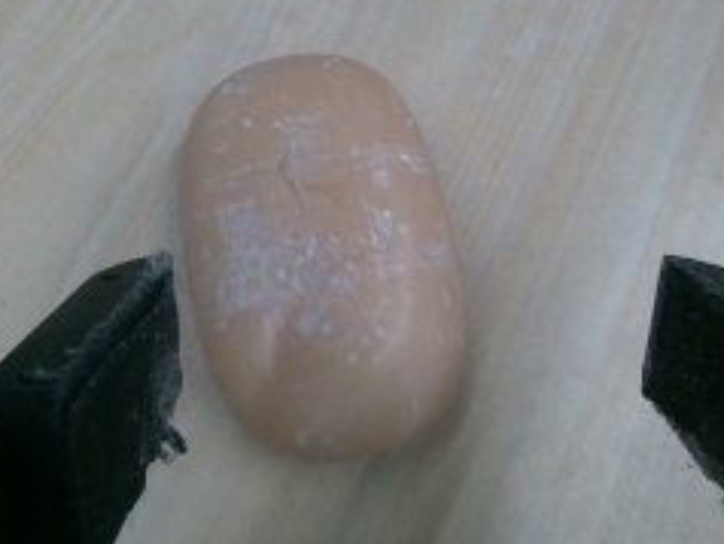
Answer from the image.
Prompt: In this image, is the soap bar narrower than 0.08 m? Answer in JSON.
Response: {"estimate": true}

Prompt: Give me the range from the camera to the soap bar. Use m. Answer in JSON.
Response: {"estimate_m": 0.134}

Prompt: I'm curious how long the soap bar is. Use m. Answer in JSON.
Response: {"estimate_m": 0.089}

